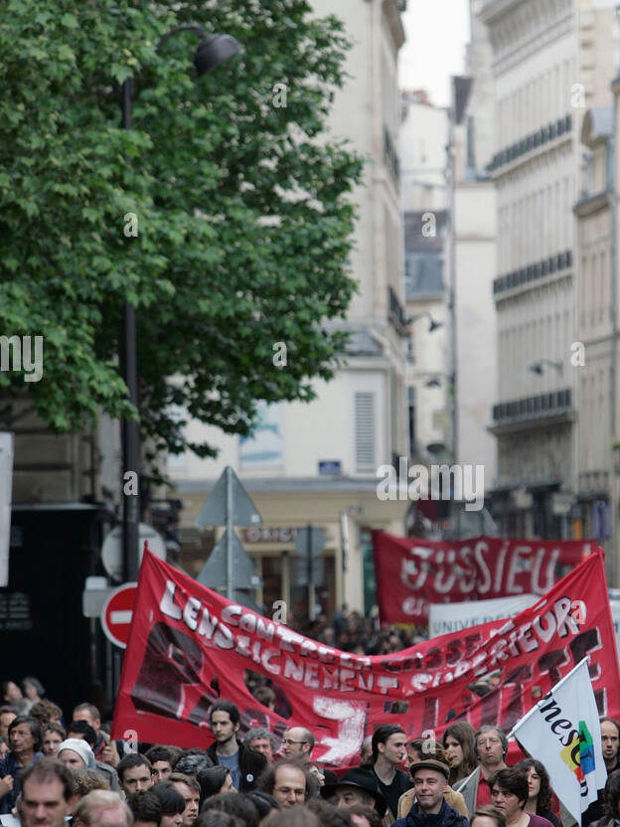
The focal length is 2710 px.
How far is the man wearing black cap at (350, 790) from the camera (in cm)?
1119.5
